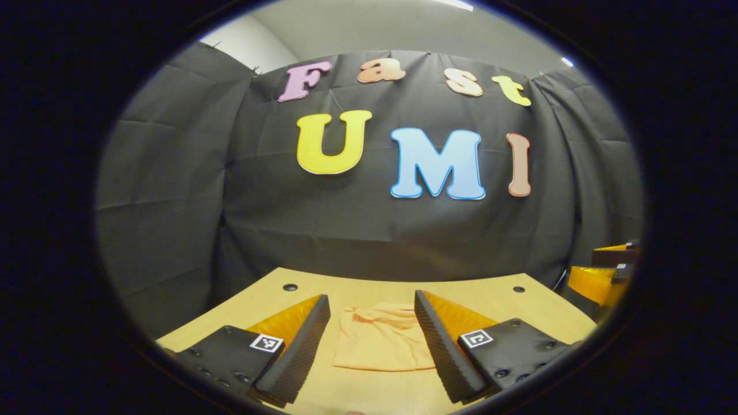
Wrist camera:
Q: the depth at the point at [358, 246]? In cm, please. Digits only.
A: 71
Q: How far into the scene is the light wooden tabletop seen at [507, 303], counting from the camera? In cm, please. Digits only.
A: 43
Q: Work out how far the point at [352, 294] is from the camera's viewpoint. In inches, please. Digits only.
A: 23
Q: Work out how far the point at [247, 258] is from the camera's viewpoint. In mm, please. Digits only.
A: 786
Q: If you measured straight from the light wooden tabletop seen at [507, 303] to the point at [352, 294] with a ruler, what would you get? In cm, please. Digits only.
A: 56
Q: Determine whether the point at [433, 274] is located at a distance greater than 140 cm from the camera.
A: no
